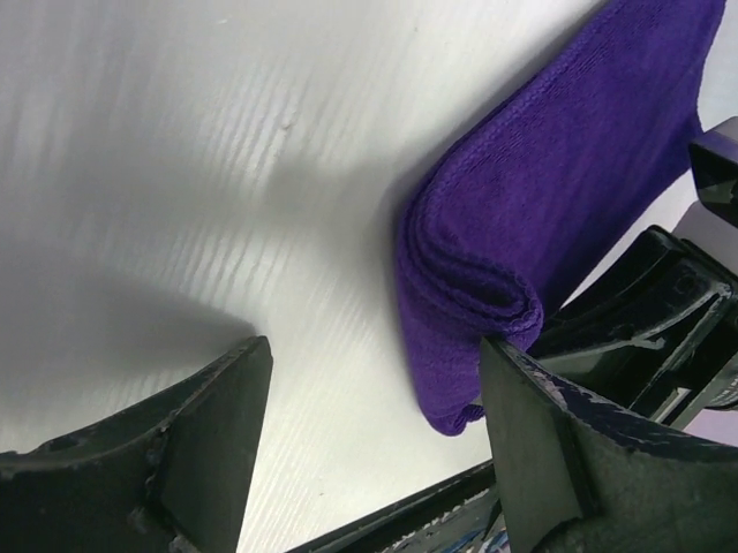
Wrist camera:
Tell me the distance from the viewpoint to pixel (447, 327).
Around 17.5 cm

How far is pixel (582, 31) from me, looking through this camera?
Around 18.1 cm

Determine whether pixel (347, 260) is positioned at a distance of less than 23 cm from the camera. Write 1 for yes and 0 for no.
1

